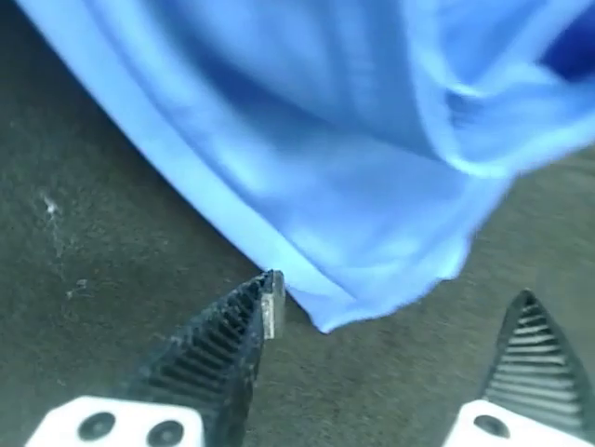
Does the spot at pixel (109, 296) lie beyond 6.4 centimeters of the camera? Yes.
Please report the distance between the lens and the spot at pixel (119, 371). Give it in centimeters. 16.4
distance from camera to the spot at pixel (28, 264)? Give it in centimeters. 15.0
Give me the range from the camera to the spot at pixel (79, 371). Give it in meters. 0.164
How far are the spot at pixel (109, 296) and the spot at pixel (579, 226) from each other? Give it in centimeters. 16.7
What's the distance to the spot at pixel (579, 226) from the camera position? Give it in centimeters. 14.3
